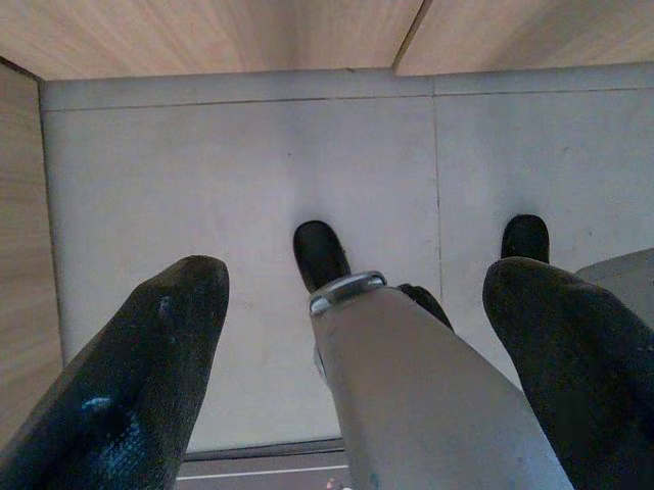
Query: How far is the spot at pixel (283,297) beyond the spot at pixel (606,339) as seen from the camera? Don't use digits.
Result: Five hundred sixty-five millimetres
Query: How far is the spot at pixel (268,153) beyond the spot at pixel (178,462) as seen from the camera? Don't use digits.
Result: Five hundred forty-three millimetres
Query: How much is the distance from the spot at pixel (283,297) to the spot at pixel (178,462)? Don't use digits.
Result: Five hundred fifty-eight millimetres
